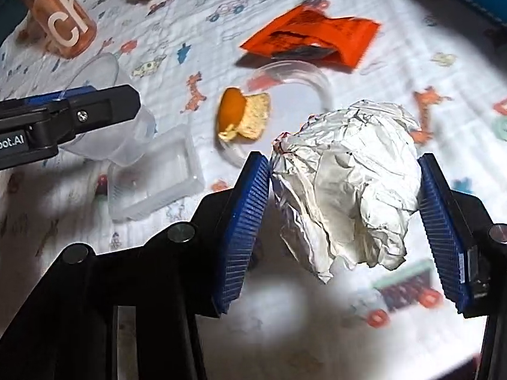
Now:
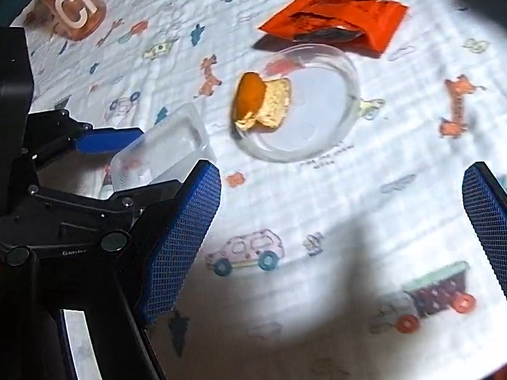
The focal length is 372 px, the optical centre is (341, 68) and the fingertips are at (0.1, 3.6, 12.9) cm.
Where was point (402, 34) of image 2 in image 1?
[374, 50]
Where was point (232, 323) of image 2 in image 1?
[214, 320]
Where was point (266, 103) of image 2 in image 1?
[247, 117]
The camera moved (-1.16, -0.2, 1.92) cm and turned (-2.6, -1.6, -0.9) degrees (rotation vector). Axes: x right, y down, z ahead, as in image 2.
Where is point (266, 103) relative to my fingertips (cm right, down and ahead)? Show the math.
In image 1: (247, 117)
Lens distortion: small
With the camera's turn undone = (247, 117) rotated by (2.6, 1.6, 0.9) degrees = (258, 98)
Parallax in x = 258 - 266 = -8 px, too small to triangulate
Depth ~ 26.8 cm
Right of the camera = (x - centre x) * depth / focal length = (266 - 341) * 26.8 / 372 = -5.4 cm
Down from the camera = (y - centre y) * depth / focal length = (103 - 68) * 26.8 / 372 = 2.5 cm
Offset = (right, down, depth) - fingertips = (-5.4, 2.5, 26.8) - (0.1, 3.6, 12.9) = (-5.5, -1.1, 13.9) cm
Between the fingers? no
